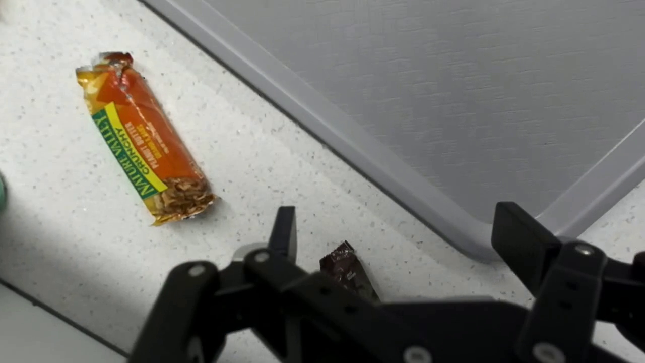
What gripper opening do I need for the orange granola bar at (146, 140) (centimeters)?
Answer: 4.4 cm
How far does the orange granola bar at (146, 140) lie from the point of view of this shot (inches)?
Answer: 9.7 in.
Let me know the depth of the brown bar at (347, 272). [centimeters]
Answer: Maybe 26.3 cm.
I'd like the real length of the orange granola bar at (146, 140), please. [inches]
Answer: Looks like 4.8 in.
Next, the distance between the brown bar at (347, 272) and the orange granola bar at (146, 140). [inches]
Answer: I'd say 6.5 in.
